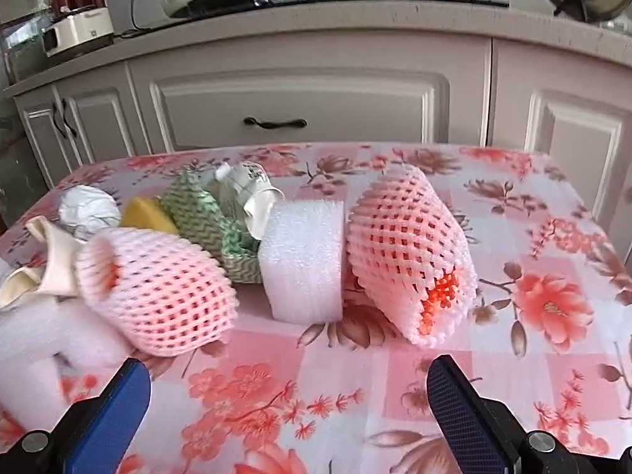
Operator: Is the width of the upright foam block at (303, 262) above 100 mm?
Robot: no
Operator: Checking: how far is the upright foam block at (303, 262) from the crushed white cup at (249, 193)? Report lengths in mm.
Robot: approx 125 mm
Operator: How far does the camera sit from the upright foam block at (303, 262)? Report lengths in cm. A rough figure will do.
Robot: Its depth is about 24 cm.
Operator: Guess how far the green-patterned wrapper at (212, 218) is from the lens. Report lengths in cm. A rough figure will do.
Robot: That's 26 cm.
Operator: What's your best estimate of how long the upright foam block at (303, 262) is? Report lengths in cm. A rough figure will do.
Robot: I'd guess 9 cm.
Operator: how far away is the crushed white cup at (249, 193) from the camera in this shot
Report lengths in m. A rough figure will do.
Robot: About 0.34 m.
